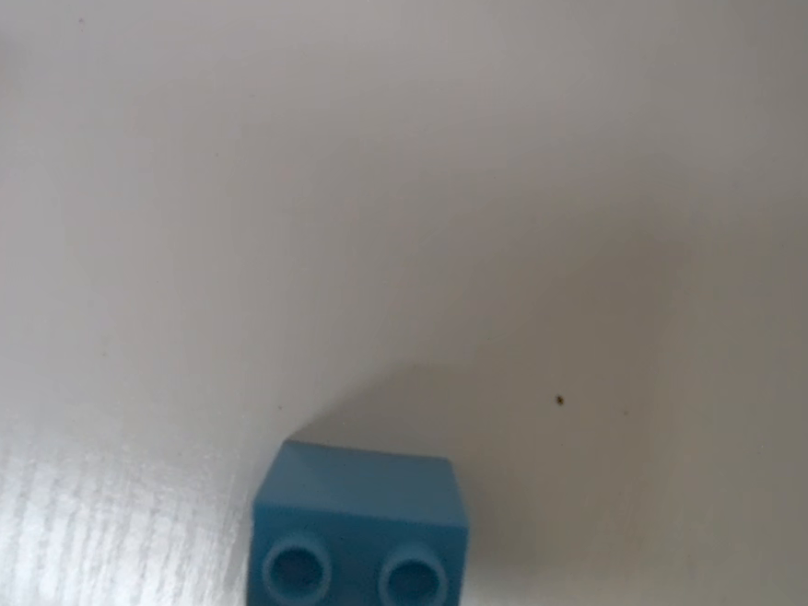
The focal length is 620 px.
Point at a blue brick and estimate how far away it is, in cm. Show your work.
Position in the image: (362, 524)
Edge pixels: (253, 534), (465, 557)
Span in the image = sqrt((465 - 253)^2 + (557 - 534)^2) = 213 px
True span: about 3.0 cm
Distance from the camera = focal length * true span / span in the image = 620 * 3.0 / 213 = 8.7 cm
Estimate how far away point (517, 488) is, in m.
0.119
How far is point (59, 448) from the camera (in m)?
0.113
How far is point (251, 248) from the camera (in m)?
0.108
